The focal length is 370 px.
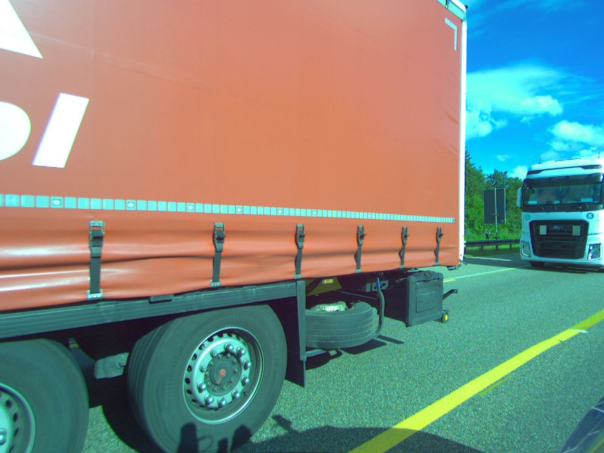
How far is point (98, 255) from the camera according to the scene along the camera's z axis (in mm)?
2397

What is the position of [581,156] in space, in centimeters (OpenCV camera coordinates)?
(958, -232, 1279)

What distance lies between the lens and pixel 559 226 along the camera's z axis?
12.5 metres

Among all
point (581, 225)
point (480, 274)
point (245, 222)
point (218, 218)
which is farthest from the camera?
point (581, 225)

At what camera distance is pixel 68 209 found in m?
1.87

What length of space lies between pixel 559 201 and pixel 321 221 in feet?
42.8

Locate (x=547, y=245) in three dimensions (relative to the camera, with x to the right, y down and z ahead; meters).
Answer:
(8.42, 0.61, 12.86)

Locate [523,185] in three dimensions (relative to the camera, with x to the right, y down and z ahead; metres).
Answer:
(8.21, -1.45, 13.87)

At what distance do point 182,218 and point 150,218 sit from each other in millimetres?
211

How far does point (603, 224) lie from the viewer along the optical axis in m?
11.8

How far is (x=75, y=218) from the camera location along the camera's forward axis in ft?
6.99

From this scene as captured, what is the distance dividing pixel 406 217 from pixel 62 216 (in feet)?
8.94

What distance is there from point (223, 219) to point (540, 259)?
45.9 feet

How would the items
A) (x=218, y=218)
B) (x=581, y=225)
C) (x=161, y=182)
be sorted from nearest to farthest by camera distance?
(x=161, y=182)
(x=218, y=218)
(x=581, y=225)

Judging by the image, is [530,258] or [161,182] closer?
[161,182]

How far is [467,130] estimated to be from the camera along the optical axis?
4384 mm

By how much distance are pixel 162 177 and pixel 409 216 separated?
2239mm

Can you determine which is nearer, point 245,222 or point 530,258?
point 245,222

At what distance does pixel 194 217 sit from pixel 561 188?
52.2ft

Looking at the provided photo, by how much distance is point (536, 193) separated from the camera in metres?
13.8

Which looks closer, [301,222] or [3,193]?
[3,193]

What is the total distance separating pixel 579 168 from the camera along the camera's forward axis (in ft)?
40.6

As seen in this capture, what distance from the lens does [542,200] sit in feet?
45.8
